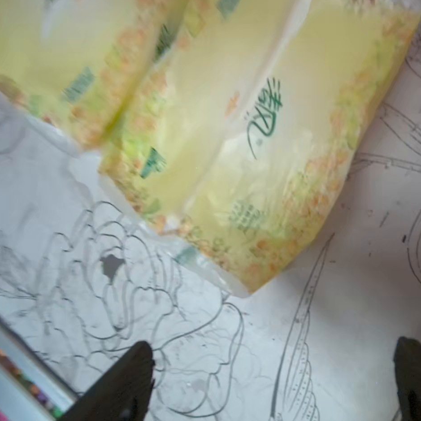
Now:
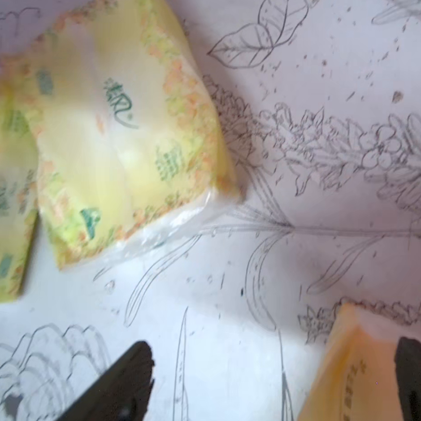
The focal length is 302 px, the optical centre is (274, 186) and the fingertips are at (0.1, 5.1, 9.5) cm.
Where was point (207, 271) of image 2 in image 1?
[368, 204]
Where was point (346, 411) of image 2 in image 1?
out of view
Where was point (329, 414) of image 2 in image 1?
out of view
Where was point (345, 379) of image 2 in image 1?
out of view
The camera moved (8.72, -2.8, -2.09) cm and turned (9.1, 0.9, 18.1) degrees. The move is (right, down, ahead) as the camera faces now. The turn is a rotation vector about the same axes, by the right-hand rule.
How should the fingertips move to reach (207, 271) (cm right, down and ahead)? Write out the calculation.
Match in image 1: (368, 204)
Lens distortion: small
Without the rotation = (368, 204) rotated by (-9.1, -0.9, -18.1) degrees = (373, 222)
Disparity in x = 373 − 207 = 166 px
Pixels from centre = 373 − 274 = 99 px
Depth = (focal length × move right − pixels from centre × move ahead) / disparity = (302 × 8.72 − 99 × (-2.09)) / 166 = (2633.44 − (-206.91)) / 166 = 2840.35 / 166 = 17.1 cm
Right of the camera ≈ -3.8 cm
Down from the camera ≈ 4.5 cm
From the fingertips = (right, down, depth) − fingertips = (-3.8, 4.5, 17.1) − (0.1, 5.1, 9.5) = (-3.9, -0.6, 7.6) cm
Would the fingertips close on that exact spot? no
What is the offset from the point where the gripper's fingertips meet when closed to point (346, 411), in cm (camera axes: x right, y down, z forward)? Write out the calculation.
Match in image 1: out of view, so can't triangulate
Estimated depth ≈ 11.0 cm
Right of the camera ≈ 2.6 cm
Down from the camera ≈ 7.6 cm
From the fingertips = (right, down, depth) − fingertips = (2.6, 7.6, 11.0) − (0.1, 5.1, 9.5) = (2.5, 2.5, 1.5) cm
Would the fingertips close on that exact spot? no
